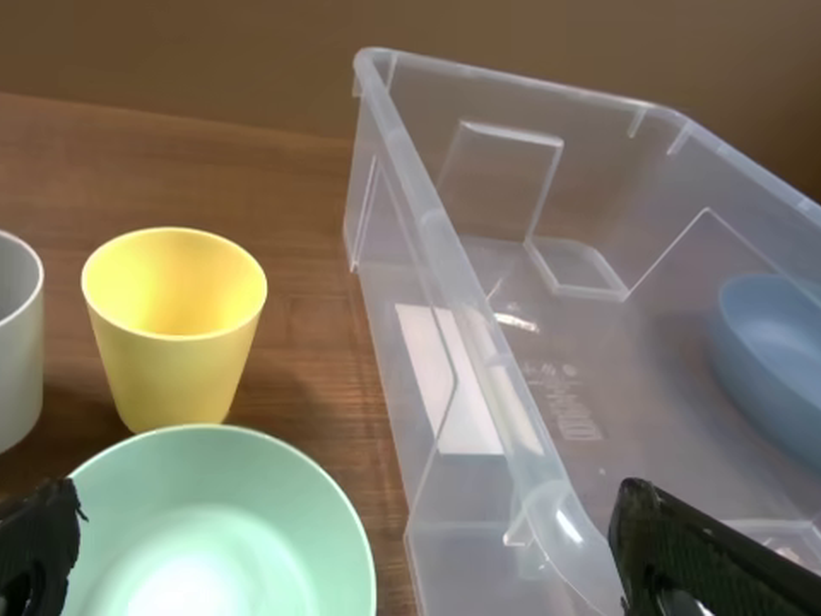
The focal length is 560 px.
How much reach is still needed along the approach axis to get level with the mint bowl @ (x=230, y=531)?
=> 10.5 cm
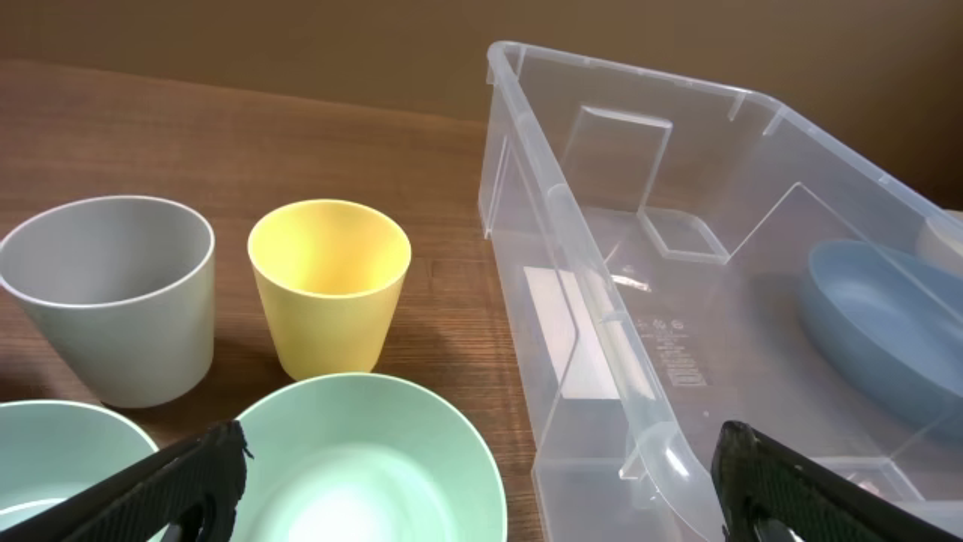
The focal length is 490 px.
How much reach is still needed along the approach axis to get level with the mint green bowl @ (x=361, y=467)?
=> 10.3 cm
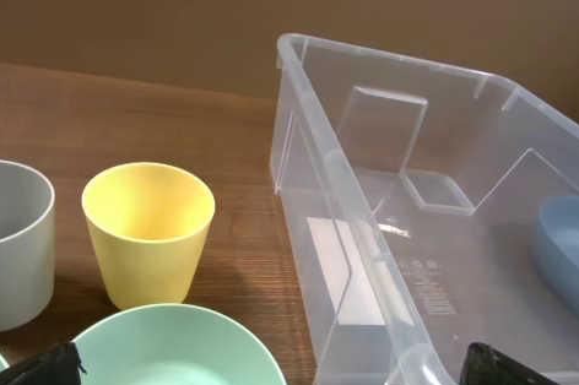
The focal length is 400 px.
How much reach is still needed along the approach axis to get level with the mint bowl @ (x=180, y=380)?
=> 10.4 cm
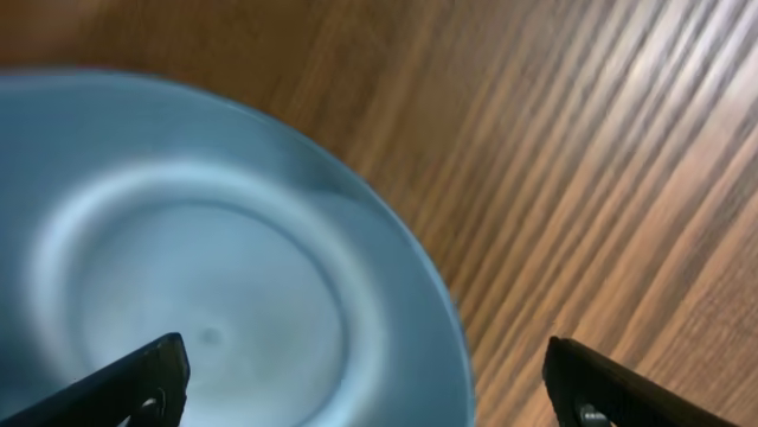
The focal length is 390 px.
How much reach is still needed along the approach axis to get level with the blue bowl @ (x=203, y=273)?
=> 5.5 cm
